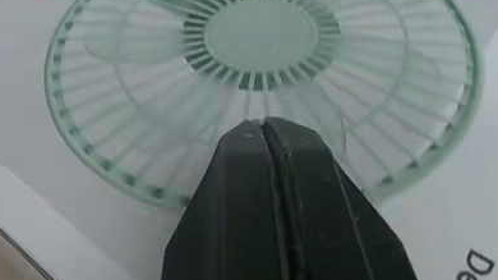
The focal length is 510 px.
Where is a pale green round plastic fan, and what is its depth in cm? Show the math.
Position in the image: (313, 28)
Endpoints: (46, 72), (478, 58)
Size in the image = √((478 − 46)² + (72 − 58)²) = 432 px
Actual size ≈ 10.8 cm
Distance = focal length × actual size ÷ size in the image = 510 × 10.8 ÷ 432 = 12.8 cm
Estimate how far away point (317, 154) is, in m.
0.08
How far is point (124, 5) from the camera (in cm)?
14.3
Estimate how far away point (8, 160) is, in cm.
10.8
